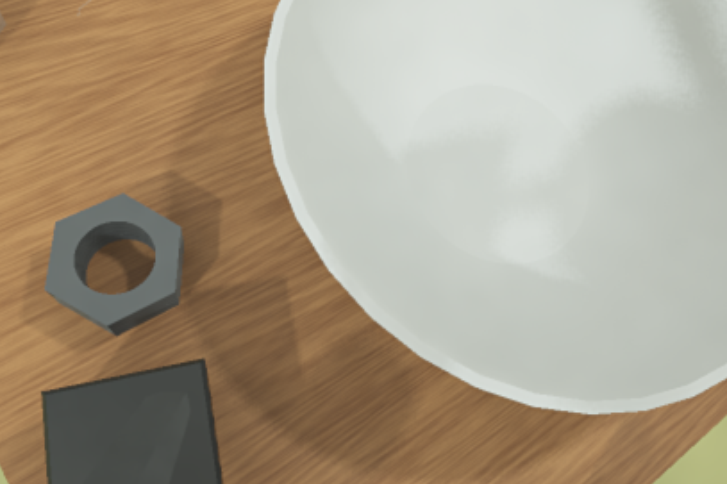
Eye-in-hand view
The block near (102,417) sideways from the fingers: how far? left 7.5 cm
Would the bowl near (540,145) remain out ahead of the end effector after it moves 8 cm forward? yes
Exercise: find the lateral displacement from the fingertips to the bowl. right 4.4 cm
Left or right: which way must the jaws travel to line up with the nut near (100,233)? left
How far must the jaws travel forward to reach the level of the nut near (100,233)? 9.1 cm
Please say if point (652,111) is on the left or right of the tool. right
what's the side-to-side gap from the fingers to point (674,242) right 8.5 cm
